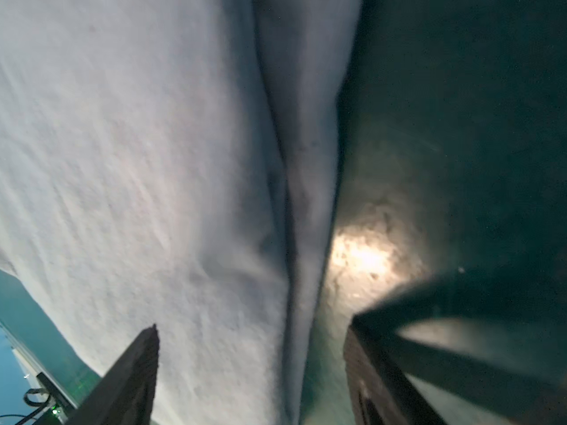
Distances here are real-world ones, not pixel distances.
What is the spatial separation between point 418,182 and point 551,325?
3.8cm

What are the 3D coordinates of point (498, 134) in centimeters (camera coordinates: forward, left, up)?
(6.1, -4.0, 1.4)

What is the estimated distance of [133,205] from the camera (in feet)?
0.313

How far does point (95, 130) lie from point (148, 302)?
0.240 feet

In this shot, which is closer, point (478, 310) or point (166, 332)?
point (478, 310)

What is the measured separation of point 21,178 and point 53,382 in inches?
21.29

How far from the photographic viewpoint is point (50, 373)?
18.74 inches

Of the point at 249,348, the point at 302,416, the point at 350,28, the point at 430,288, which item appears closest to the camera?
the point at 350,28

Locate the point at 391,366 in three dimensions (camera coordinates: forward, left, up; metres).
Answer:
(0.084, -0.026, -0.036)

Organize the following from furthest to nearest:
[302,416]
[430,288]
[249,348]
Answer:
1. [302,416]
2. [249,348]
3. [430,288]

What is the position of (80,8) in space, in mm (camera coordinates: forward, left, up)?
(62, 49, 46)

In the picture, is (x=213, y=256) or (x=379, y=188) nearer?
(x=379, y=188)

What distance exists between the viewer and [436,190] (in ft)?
0.232

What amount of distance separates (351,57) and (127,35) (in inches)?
2.01

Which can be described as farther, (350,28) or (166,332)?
(166,332)

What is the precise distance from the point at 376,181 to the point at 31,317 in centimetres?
51.5

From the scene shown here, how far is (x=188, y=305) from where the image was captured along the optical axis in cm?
11.6

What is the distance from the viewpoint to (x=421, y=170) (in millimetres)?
70

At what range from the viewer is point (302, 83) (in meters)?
0.070

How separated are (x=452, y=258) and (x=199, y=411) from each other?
13.4 centimetres

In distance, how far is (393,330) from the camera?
0.308ft

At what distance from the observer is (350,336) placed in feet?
0.324

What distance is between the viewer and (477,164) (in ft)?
0.214
